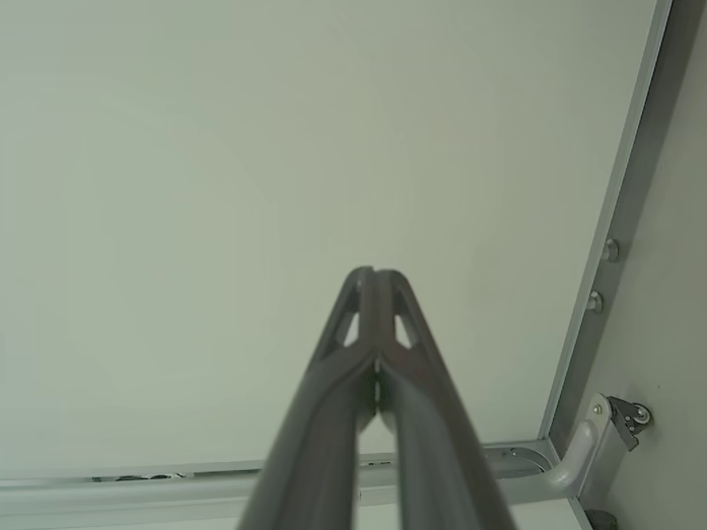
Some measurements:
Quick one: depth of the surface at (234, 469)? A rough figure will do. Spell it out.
nine hundred thirty-five millimetres
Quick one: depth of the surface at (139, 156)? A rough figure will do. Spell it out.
six hundred twenty-eight millimetres
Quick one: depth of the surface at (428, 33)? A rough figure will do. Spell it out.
five hundred eighty millimetres
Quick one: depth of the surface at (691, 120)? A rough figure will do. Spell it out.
six hundred thirty-five millimetres
